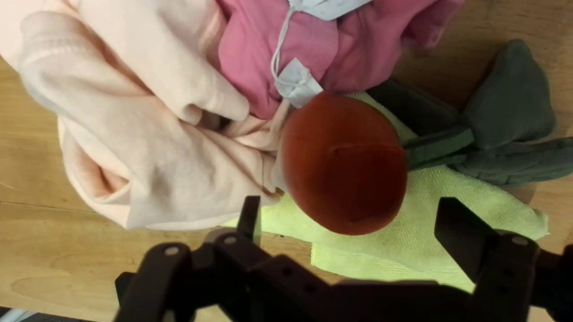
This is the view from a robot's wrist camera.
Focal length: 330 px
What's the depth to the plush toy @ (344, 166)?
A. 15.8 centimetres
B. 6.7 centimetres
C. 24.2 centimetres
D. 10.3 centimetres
A

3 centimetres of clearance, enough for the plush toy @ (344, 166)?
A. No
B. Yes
A

